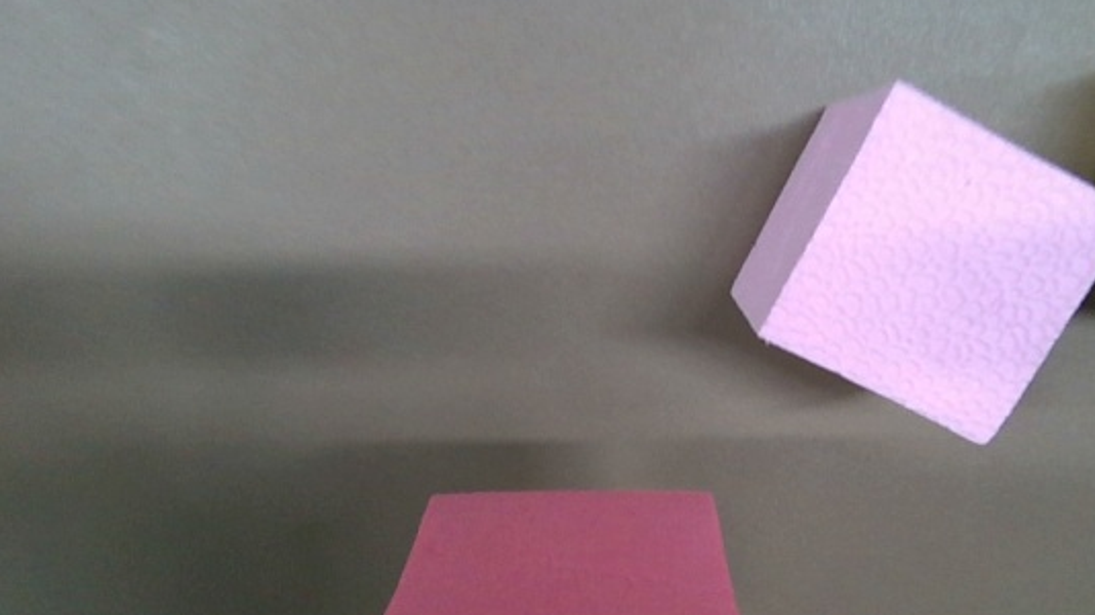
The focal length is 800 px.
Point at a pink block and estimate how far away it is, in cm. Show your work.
Location: (927, 257)
Endpoints: (859, 382), (995, 136)
Size in pixels = √((995 - 859)² + (382 - 136)²) = 281 px
Physical size ≈ 5.8 cm
Depth = focal length · physical size / size in pixels = 800 · 5.8 / 281 = 16.5 cm
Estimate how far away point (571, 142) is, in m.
0.225
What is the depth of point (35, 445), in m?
0.251
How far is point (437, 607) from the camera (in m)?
0.129
